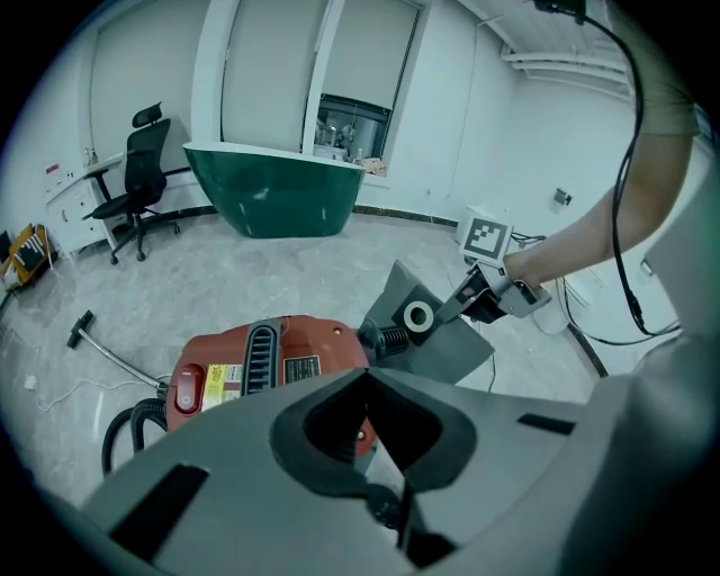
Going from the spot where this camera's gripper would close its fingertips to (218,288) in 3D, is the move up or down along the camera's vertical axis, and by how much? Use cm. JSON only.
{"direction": "up", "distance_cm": 4.4}

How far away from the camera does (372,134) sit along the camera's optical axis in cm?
143.5

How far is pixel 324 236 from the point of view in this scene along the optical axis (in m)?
1.272

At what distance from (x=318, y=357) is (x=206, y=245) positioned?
1337 mm

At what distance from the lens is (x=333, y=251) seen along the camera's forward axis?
3.752ft

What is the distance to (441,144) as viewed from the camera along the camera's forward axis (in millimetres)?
1462

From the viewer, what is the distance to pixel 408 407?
71 mm

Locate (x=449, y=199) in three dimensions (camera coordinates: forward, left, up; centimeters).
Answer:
(199.2, -115.3, 116.9)

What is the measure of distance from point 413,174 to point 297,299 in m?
1.819

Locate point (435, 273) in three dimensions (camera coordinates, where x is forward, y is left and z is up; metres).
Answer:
(1.215, -0.544, 0.095)

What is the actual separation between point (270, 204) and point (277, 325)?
1.037 metres

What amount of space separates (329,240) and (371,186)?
90.1 centimetres

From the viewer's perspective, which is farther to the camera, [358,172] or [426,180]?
[426,180]

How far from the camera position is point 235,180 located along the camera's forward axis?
722 mm

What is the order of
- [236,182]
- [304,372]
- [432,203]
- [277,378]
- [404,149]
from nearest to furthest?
[277,378], [304,372], [236,182], [404,149], [432,203]

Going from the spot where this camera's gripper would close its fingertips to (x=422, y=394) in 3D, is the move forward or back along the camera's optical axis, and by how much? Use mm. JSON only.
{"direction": "back", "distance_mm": 37}

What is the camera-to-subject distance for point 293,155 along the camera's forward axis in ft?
3.735

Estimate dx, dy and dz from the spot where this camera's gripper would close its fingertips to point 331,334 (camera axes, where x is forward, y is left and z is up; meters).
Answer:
(0.097, 0.048, -0.007)

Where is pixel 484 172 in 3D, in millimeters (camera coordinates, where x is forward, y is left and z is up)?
(1766, -1648, 1558)

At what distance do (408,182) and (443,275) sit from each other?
3.962 feet

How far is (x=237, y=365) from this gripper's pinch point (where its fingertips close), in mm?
164

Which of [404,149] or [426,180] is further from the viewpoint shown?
[426,180]

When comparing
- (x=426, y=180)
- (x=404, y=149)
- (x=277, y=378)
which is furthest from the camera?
(x=426, y=180)

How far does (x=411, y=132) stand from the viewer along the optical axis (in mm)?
1330

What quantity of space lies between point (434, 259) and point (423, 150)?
1.246m

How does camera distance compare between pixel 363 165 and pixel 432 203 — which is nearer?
pixel 363 165

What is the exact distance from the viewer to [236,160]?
0.644 m
